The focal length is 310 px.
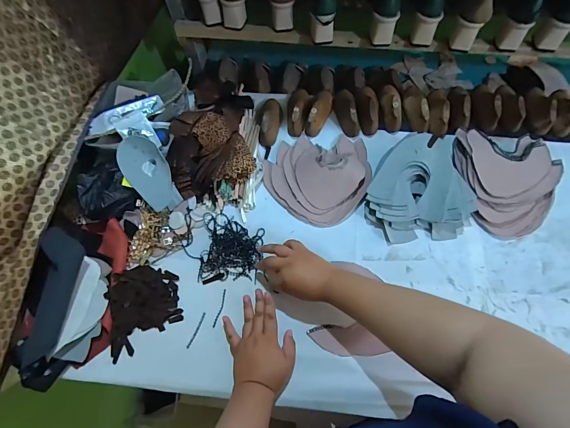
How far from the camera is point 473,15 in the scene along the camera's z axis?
2.111 ft

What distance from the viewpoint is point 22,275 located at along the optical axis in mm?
587

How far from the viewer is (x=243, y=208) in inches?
26.70

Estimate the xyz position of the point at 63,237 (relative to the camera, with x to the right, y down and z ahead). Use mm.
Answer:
(-413, 44, 584)

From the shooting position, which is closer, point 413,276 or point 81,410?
point 413,276

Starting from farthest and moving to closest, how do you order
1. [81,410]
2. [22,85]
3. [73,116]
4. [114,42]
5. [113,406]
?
[113,406]
[81,410]
[114,42]
[73,116]
[22,85]

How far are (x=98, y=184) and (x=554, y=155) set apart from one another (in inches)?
37.19

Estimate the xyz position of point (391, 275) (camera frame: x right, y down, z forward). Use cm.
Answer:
(20.6, 12.0, 60.6)

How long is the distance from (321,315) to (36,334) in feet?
1.65

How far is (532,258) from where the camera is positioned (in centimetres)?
61.1

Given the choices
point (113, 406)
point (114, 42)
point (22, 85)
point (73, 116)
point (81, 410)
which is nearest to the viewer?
point (22, 85)

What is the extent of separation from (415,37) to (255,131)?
41.6 cm

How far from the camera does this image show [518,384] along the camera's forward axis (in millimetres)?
291

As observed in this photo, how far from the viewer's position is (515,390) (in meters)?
0.29

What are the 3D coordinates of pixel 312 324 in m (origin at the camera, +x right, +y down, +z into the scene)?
(0.051, 0.203, 0.574)

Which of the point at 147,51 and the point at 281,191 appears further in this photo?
the point at 147,51

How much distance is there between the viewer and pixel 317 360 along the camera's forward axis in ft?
1.79

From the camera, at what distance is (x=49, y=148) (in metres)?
0.62

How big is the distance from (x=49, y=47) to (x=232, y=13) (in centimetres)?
38.6

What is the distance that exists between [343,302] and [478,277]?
30.3 centimetres

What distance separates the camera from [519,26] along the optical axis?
65.2cm

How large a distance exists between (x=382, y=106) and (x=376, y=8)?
0.676ft

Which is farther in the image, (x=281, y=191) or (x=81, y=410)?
(x=81, y=410)
